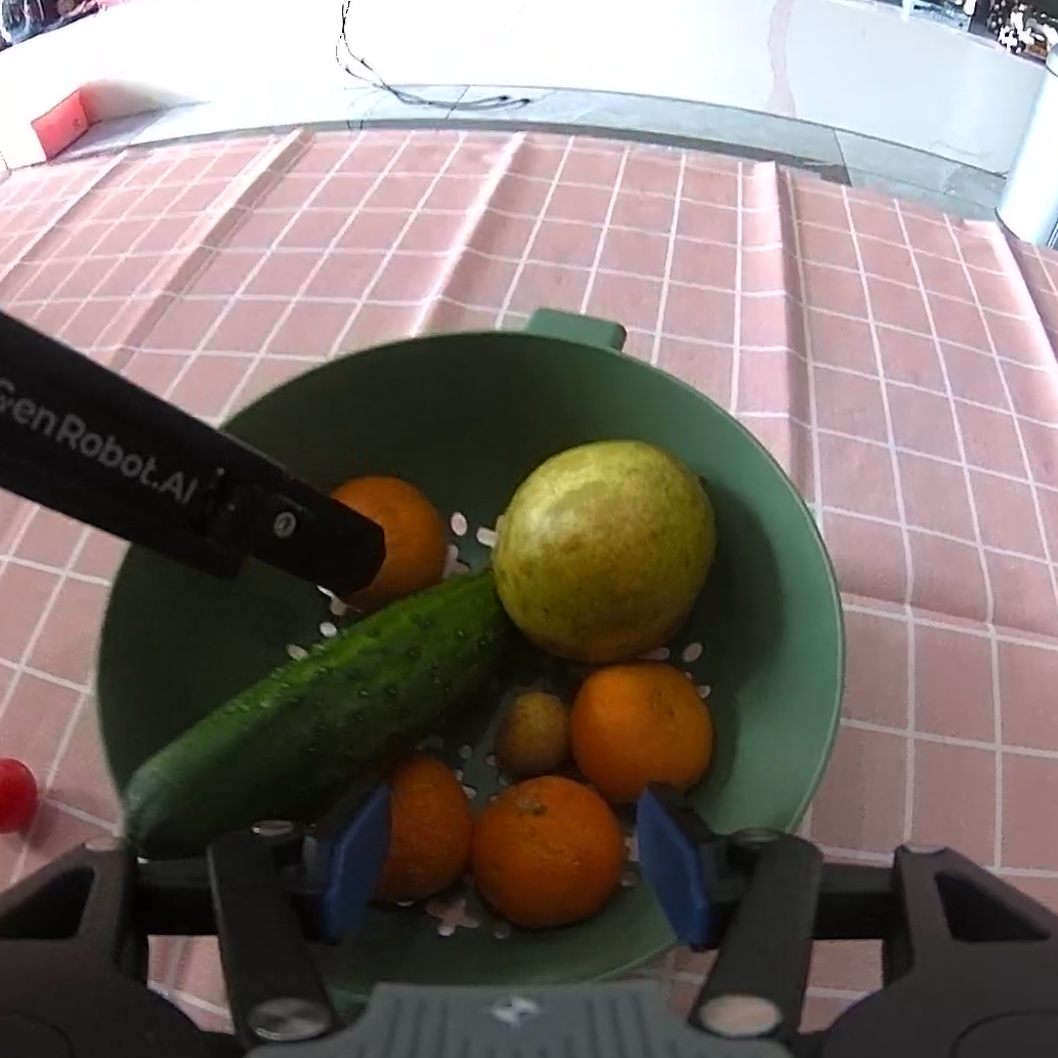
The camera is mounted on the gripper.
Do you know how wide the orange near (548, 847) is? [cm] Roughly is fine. 4 centimetres or so.
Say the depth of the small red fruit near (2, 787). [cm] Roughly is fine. I'd estimate 22 centimetres.
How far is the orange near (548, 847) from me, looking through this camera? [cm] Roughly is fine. Roughly 20 centimetres.
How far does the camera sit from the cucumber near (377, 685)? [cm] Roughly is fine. About 19 centimetres.
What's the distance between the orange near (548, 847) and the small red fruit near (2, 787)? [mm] Straight line: 193 millimetres.
